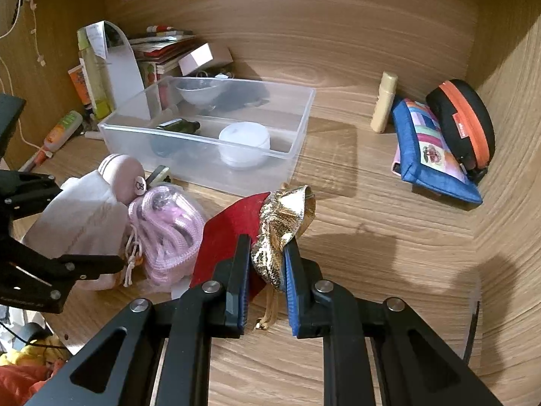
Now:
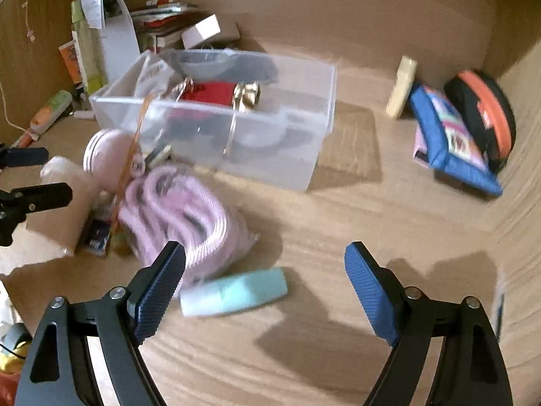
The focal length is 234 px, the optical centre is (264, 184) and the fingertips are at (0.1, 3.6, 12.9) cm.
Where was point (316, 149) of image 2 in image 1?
[290, 167]
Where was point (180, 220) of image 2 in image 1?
[171, 231]
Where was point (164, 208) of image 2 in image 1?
[159, 222]
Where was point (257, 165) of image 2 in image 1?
[239, 183]
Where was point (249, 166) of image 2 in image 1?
[233, 185]
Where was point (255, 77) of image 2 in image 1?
[245, 100]
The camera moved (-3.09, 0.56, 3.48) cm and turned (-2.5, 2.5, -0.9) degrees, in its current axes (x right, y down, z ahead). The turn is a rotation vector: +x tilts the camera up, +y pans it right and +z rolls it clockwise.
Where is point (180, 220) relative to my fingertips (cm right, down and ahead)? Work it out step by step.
Same point in image 1: (171, 231)
Lens distortion: too large to triangulate
Depth by eye ≈ 16.0 cm
Right of the camera ≈ -6.1 cm
Down from the camera ≈ 2.6 cm
Offset = (right, down, depth) − fingertips = (-6.1, 2.6, 16.0) − (0.1, 3.6, 12.9) = (-6.2, -1.0, 3.1) cm
Between the fingers? no
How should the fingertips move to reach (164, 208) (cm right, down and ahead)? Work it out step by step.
Same point in image 1: (159, 222)
Lens distortion: too large to triangulate
Depth by eye ≈ 16.9 cm
Right of the camera ≈ -7.7 cm
Down from the camera ≈ 1.9 cm
Offset = (right, down, depth) − fingertips = (-7.7, 1.9, 16.9) − (0.1, 3.6, 12.9) = (-7.8, -1.7, 4.0) cm
Between the fingers? no
